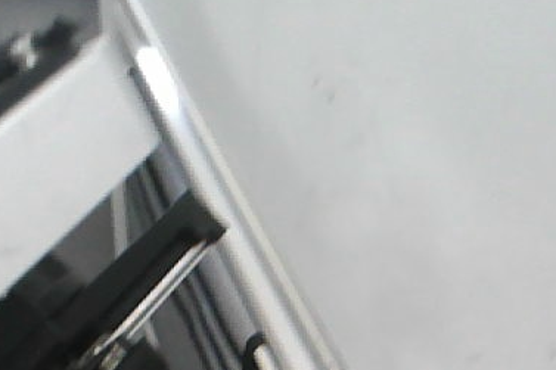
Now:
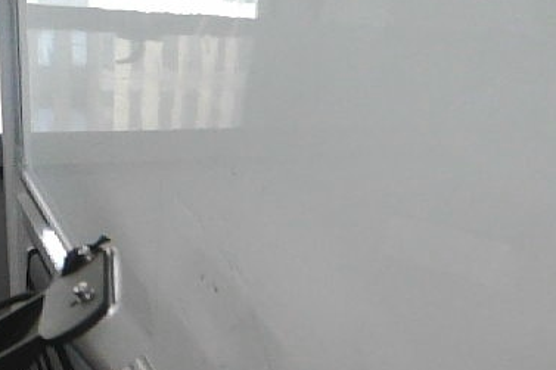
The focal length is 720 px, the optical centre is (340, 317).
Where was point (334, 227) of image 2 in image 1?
[498, 4]
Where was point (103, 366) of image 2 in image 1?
moved
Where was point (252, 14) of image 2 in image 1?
out of view
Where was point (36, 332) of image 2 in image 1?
moved
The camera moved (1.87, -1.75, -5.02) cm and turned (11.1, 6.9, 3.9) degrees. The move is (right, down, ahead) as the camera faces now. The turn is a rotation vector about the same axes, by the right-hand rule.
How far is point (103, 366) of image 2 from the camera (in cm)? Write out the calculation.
Match in image 1: it moved, so can't triangulate
Depth by eye ~ 25.3 cm
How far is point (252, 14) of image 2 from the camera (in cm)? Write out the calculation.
Match in image 1: out of view, so can't triangulate
Depth by eye ~ 33.7 cm
